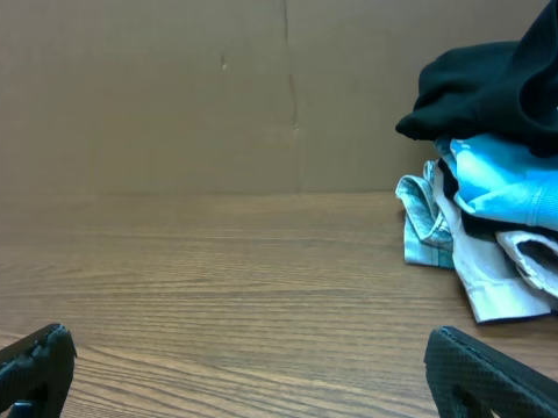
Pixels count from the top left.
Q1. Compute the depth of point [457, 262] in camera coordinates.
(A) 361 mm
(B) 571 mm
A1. (A) 361 mm

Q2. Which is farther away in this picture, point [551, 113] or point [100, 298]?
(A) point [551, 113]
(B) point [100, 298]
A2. (B) point [100, 298]

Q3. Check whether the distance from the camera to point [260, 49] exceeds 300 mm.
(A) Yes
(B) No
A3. (A) Yes

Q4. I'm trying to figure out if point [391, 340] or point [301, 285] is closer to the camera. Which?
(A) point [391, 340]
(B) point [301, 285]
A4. (A) point [391, 340]

